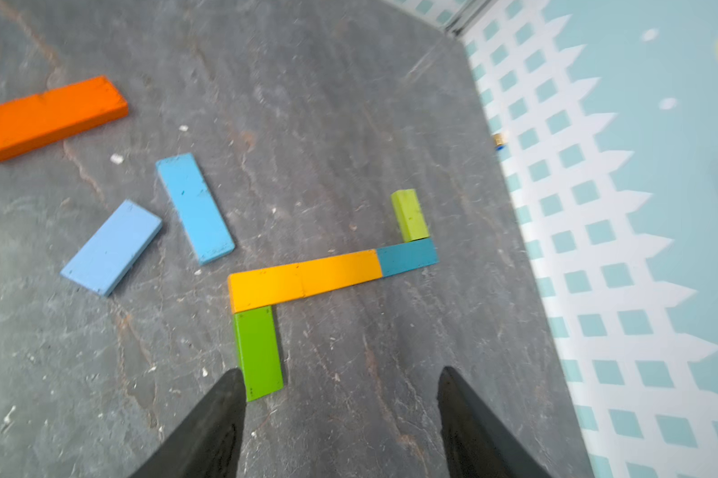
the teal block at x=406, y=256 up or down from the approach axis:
down
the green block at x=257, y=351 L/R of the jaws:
left
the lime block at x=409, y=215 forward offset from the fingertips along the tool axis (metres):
0.27
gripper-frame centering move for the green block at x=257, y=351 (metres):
left: 0.07, down: 0.11
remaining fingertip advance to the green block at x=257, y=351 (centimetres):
11
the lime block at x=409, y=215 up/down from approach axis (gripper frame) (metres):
down: 0.07
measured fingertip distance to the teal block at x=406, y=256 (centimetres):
26
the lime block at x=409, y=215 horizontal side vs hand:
right
